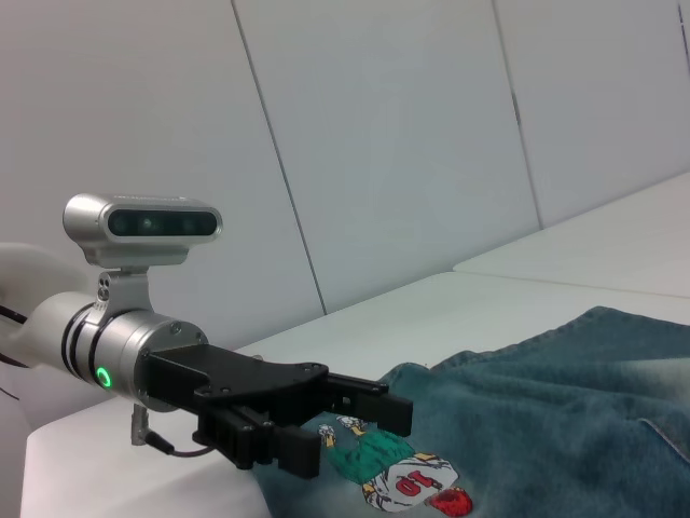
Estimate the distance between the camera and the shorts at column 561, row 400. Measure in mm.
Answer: In this image, the depth of the shorts at column 561, row 400 is roughly 387 millimeters.
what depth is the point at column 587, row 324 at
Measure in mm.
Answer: From where the picture was taken, the point at column 587, row 324 is about 560 millimeters away.
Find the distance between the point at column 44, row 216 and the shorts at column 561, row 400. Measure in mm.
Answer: The 3D distance between the point at column 44, row 216 and the shorts at column 561, row 400 comes to 646 millimeters.
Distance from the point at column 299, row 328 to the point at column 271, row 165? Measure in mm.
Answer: The actual distance between the point at column 271, row 165 and the point at column 299, row 328 is close to 223 millimeters.
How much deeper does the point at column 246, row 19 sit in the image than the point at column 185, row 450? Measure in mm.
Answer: The point at column 246, row 19 is more remote from the camera than the point at column 185, row 450 by 277 millimeters.
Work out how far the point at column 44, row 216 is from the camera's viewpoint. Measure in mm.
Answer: The depth of the point at column 44, row 216 is 786 millimeters.
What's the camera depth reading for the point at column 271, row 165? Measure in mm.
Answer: The point at column 271, row 165 appears at a camera distance of 882 millimeters.
